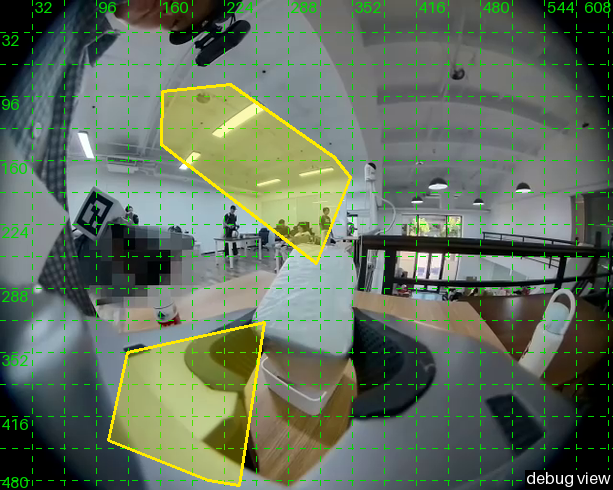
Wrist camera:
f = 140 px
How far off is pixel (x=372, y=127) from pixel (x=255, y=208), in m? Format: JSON {"answer_m": 5.99}
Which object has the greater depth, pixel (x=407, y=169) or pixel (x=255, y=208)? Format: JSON {"answer": "pixel (x=255, y=208)"}
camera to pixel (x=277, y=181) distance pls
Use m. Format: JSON {"answer_m": 5.77}
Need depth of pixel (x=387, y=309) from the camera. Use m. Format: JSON {"answer_m": 0.48}
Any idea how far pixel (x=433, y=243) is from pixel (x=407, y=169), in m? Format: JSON {"answer_m": 5.49}
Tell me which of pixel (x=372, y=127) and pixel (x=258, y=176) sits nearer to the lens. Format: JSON {"answer": "pixel (x=372, y=127)"}
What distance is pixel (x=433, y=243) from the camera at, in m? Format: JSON {"answer_m": 0.59}
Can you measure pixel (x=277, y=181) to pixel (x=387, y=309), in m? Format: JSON {"answer_m": 6.17}
